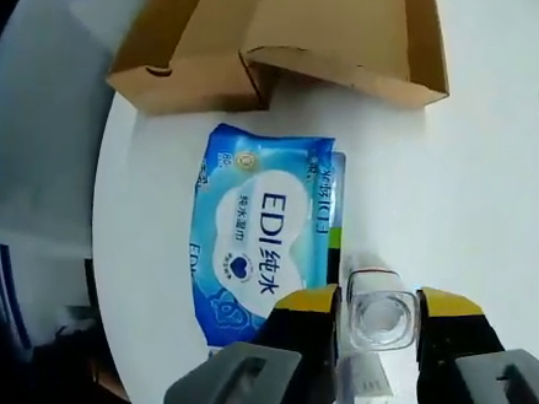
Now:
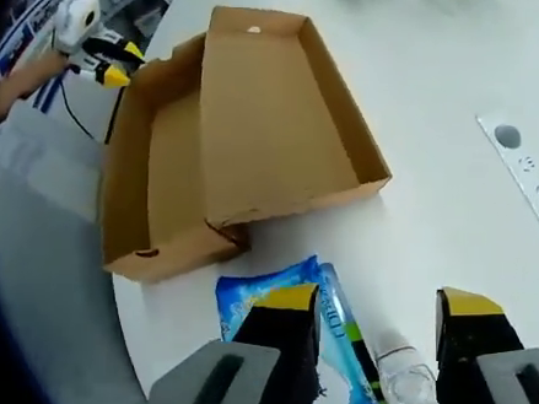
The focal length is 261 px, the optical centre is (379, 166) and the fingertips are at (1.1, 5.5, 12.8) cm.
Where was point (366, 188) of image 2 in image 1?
[417, 91]
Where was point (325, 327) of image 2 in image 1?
[311, 214]
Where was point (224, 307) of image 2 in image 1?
[211, 154]
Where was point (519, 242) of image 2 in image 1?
[531, 229]
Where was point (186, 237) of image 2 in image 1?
[208, 64]
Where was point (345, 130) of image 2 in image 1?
[417, 35]
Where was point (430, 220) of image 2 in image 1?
[462, 160]
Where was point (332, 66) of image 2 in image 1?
out of view
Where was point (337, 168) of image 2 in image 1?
[393, 58]
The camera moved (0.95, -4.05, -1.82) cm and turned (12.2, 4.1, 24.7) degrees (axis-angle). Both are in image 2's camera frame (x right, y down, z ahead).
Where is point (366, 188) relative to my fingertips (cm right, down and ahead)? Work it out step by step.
Match in image 1: (417, 91)
Lens distortion: small
With the camera's turn undone = (417, 91) rotated by (-12.2, -4.1, -24.7) degrees = (376, 142)
Disparity in y = 142 − 188 = -46 px
Pixels from centre = 142 − 166 = -24 px
Depth = (focal length × move down − pixels from centre × move ahead) / disparity = (261 × (-4.05) − (-24) × (-1.82)) / (-46) = (-1057.05 − 43.68) / (-46) = -1100.73 / (-46) = 23.9 cm
Right of the camera = (x − centre x) × depth / focal length = (366 − 379) × 23.9 / 261 = -1.2 cm
Down from the camera = (y − centre y) × depth / focal length = (188 − 166) × 23.9 / 261 = 2.0 cm
From the fingertips = (right, down, depth) − fingertips = (-1.2, 2.0, 23.9) − (1.1, 5.5, 12.8) = (-2.3, -3.5, 11.1) cm
Between the fingers? no
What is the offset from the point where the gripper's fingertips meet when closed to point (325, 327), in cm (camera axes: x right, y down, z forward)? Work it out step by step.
Match in image 1: (311, 214)
Lens distortion: too large to triangulate
Depth ≈ 17.9 cm
Right of the camera ≈ -4.3 cm
Down from the camera ≈ 13.0 cm
From the fingertips = (right, down, depth) − fingertips = (-4.3, 13.0, 17.9) − (1.1, 5.5, 12.8) = (-5.4, 7.5, 5.1) cm
Between the fingers? no
